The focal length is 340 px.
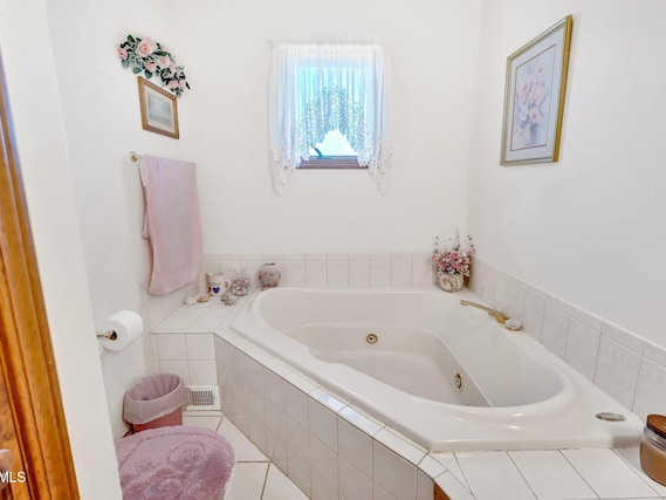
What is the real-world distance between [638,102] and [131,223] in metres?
2.06

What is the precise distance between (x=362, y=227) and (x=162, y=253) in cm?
126

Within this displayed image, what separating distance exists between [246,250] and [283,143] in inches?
30.9

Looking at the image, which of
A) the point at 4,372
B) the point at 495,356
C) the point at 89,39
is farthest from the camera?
the point at 495,356

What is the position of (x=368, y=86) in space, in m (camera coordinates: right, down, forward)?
(0.23, -1.05, 2.14)

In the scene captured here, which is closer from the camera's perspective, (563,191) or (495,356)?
(563,191)

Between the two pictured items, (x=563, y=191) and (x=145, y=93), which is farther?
(x=145, y=93)

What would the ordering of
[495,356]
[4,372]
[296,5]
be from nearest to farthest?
[4,372] → [495,356] → [296,5]

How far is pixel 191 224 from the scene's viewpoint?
2.09 metres

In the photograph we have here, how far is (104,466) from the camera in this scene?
2.03ft

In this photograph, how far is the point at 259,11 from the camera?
83.0 inches

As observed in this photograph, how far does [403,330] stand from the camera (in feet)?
7.31

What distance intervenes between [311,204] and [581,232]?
1545mm

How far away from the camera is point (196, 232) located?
214cm

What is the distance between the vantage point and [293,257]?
241 cm

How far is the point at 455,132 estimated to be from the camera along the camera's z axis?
223cm

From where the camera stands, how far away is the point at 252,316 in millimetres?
1878

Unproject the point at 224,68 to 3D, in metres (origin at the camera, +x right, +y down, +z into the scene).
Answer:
(-0.70, -1.17, 2.18)

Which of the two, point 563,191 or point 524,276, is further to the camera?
point 524,276

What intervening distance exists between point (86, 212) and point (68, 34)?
654 millimetres

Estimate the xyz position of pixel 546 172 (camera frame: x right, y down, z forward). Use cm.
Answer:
(96, -35, 150)

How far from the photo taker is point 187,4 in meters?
2.09

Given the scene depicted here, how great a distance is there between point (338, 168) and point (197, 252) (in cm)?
108
